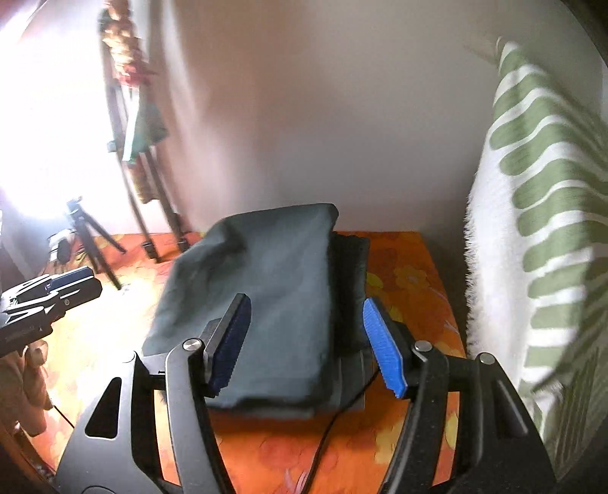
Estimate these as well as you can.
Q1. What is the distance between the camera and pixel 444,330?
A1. 28.5 centimetres.

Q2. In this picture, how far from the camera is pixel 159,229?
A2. 46.3 centimetres.

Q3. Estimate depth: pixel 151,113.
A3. 23.4 centimetres.

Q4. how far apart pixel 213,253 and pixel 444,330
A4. 35.2 centimetres.

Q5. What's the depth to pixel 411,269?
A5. 38.1 centimetres.

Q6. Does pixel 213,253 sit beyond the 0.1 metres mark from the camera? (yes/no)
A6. Yes.

